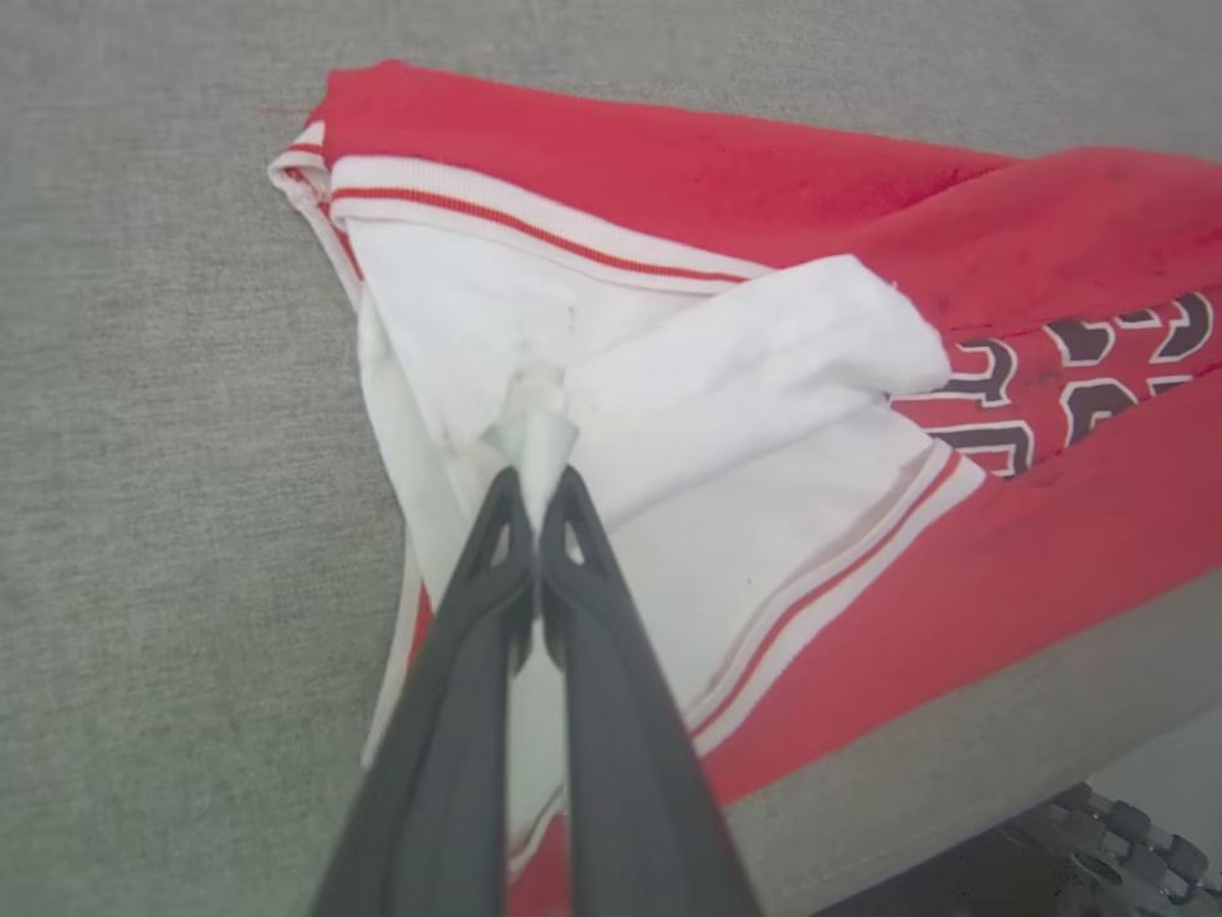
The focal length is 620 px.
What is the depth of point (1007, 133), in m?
0.237
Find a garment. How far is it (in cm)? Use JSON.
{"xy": [844, 320], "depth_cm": 16.5}
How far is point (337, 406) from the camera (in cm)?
14.8
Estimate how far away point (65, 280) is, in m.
0.140
